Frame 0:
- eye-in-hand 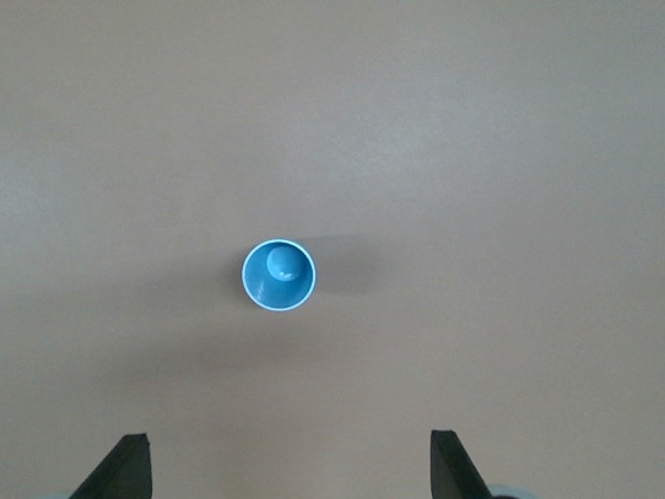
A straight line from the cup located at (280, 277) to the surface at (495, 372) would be 31.1 cm long.
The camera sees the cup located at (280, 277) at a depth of 60.2 cm.
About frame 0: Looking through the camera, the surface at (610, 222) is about 60.4 cm away.
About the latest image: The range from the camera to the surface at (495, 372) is 62.8 cm.
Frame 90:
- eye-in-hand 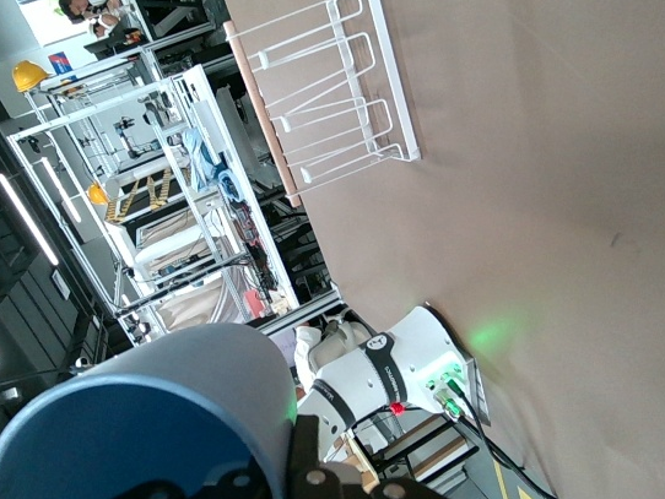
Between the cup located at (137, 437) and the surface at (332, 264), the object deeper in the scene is the surface at (332, 264).
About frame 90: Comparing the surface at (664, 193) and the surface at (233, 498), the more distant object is the surface at (664, 193).
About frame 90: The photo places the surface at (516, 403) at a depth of 77.8 cm.
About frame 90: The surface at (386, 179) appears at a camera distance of 84.8 cm.
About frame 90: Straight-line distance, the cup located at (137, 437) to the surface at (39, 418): 5.1 cm.
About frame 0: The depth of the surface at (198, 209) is 60.3 cm.
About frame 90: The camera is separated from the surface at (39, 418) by 13.2 cm.
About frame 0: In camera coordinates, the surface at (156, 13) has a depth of 57.1 cm.
